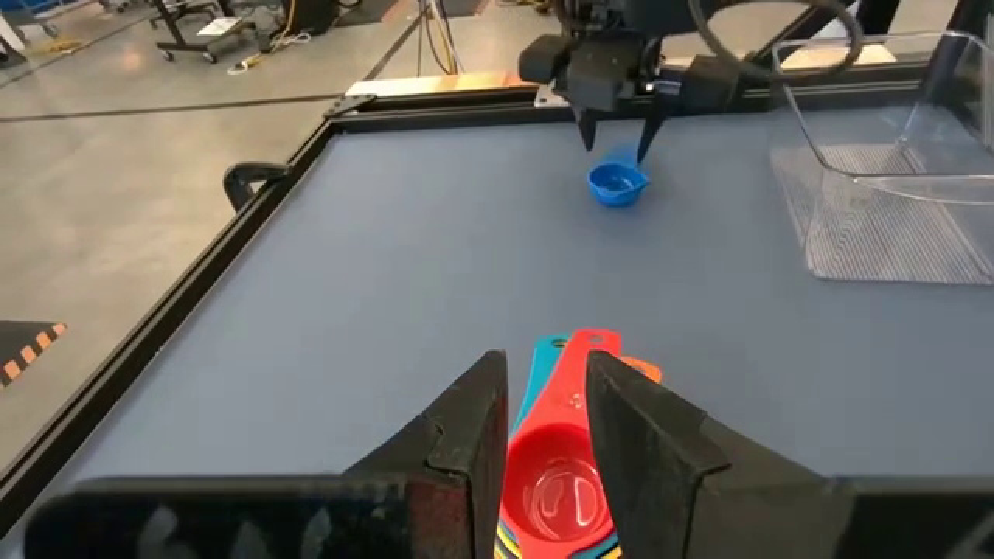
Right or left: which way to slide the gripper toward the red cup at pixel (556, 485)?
right

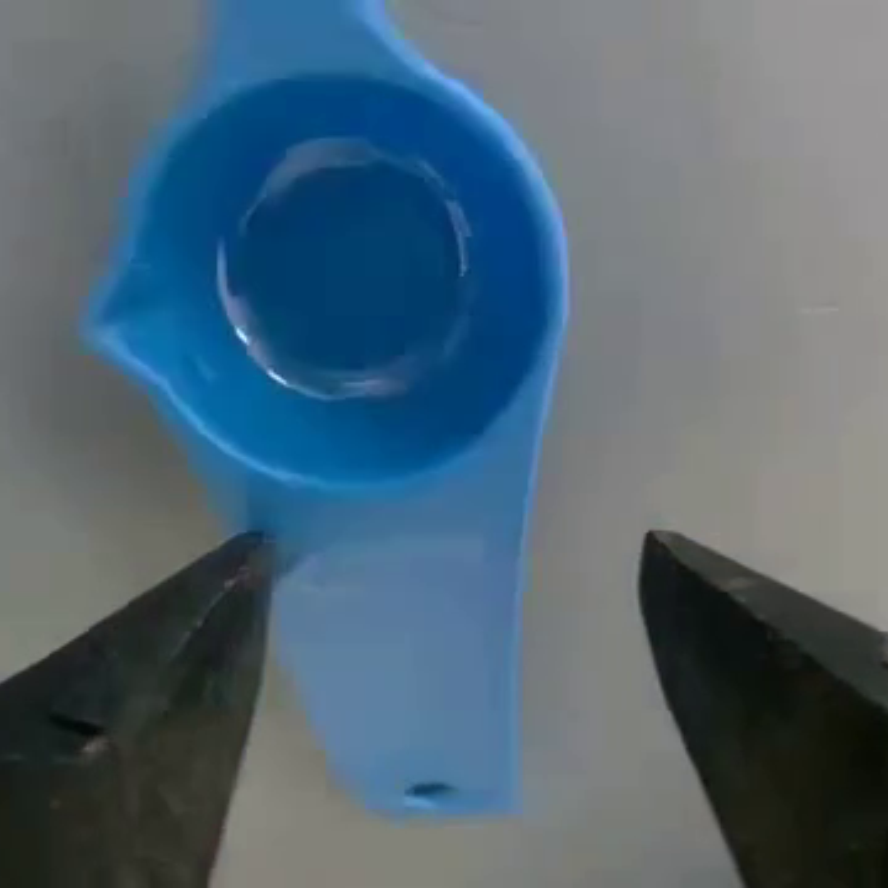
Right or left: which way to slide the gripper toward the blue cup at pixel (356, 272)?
left

